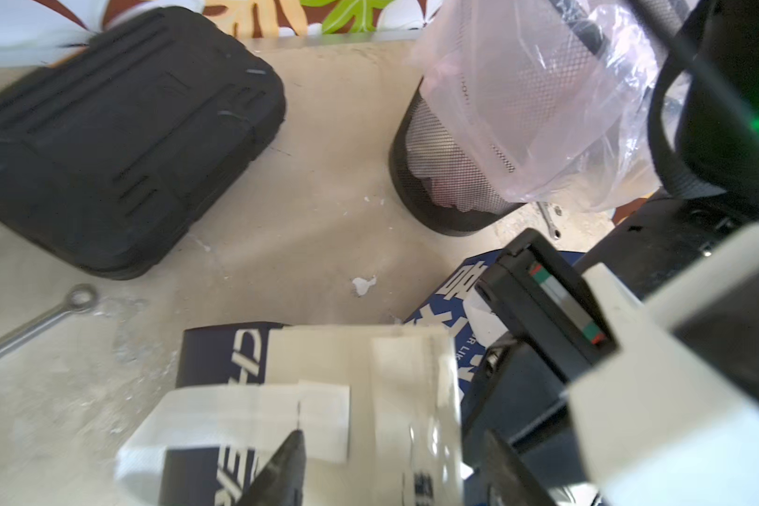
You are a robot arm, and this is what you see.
Before grasping the black ribbed box near (113,139), what lateral and vertical alignment move is needed in metres? -> 0.224 meters left, then 0.063 meters up
Compute the distance along the gripper's forward axis from the finger tips to the black ribbed box near (113,139). I need it in metres. -> 0.205 meters
